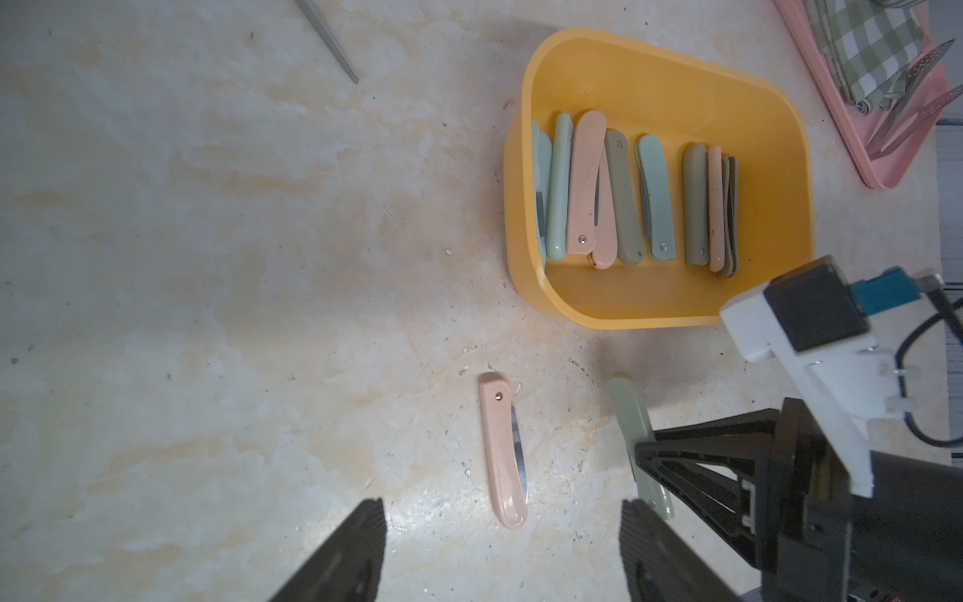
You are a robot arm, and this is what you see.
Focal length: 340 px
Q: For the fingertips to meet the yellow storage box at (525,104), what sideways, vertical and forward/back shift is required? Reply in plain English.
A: 0.8 inches right, 3.9 inches up and 5.9 inches forward in the hand's frame.
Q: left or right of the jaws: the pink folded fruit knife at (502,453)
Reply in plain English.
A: For the pink folded fruit knife at (502,453), it's right.
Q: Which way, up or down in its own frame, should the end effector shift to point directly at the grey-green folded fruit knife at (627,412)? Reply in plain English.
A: In the tool frame, the vertical direction toward the grey-green folded fruit knife at (627,412) is down.
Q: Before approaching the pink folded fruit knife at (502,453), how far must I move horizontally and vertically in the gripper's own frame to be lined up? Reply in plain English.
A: The sideways and vertical offset from the gripper's axis to the pink folded fruit knife at (502,453) is 0.4 inches right and 3.9 inches down.
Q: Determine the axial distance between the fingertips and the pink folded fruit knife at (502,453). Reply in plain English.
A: I'd say 4.0 inches.
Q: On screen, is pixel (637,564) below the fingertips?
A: Yes.
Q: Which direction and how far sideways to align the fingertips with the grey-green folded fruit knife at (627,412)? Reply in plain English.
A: Roughly 3.9 inches right.
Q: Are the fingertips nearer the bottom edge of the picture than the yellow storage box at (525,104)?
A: Yes.
